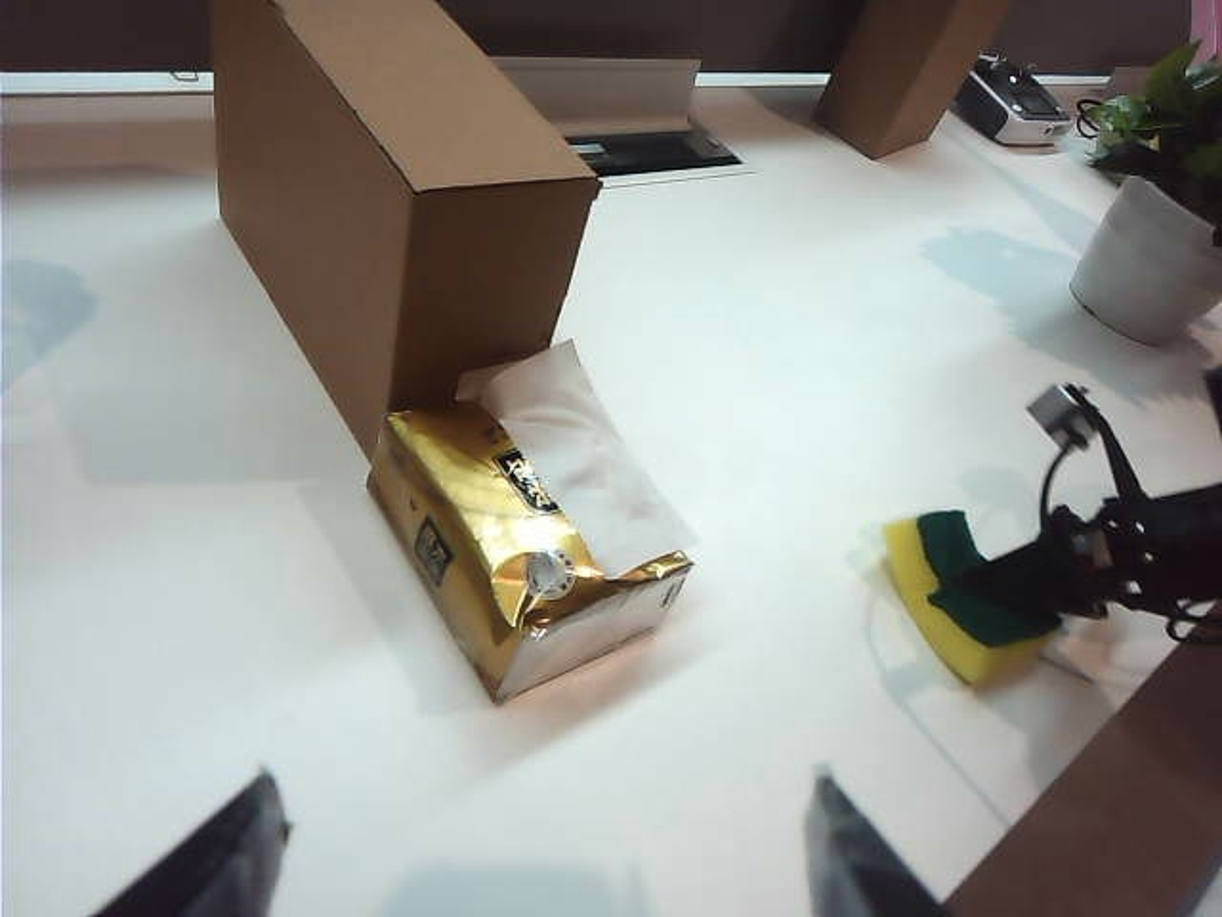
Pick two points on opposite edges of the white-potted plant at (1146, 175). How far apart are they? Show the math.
True size: about 24.6 cm
Edges: (1146, 85), (1146, 342)
Apparent size = 342 - 85 = 257 px
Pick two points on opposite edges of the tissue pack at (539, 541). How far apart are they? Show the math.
True size: about 13.8 cm
Edges: (460, 403), (603, 652)
Apparent size = sqrt((603 - 460)^2 + (652 - 403)^2) = 287 px
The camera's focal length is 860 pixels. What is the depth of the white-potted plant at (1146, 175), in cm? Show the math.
Distance from the camera = focal length * true size / apparent size = 860 * 24.6 / 257 = 82.3 cm
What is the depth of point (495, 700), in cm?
38.7
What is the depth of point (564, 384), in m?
0.452
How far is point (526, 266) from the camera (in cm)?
39.9
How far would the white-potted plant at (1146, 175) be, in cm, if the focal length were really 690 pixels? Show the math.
Distance from the camera = focal length * true size / apparent size = 690 * 24.6 / 257 = 66.0 cm
